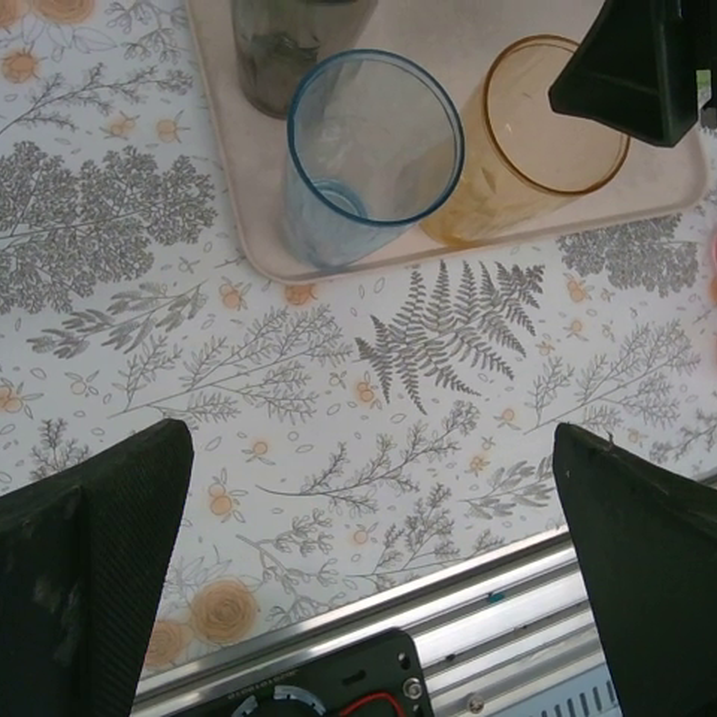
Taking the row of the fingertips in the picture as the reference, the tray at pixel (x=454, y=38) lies above it.
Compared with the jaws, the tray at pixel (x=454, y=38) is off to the right.
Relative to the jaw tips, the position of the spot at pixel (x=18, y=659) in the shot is lower.
